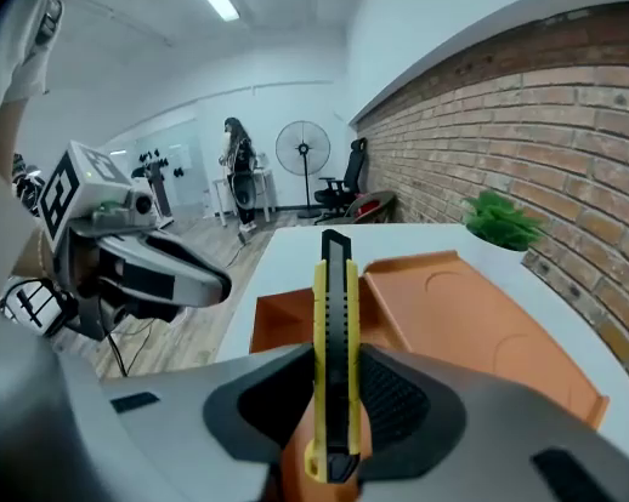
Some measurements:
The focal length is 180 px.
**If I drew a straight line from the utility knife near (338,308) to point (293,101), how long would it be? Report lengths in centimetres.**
About 323.9 cm.

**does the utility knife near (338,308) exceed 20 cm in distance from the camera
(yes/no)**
No.

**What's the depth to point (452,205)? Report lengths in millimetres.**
Close to 685 mm.

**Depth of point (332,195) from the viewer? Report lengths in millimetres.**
Maybe 2233 mm.

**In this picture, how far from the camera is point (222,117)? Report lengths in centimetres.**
It's about 244.3 cm away.

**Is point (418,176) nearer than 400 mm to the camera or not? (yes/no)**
No.

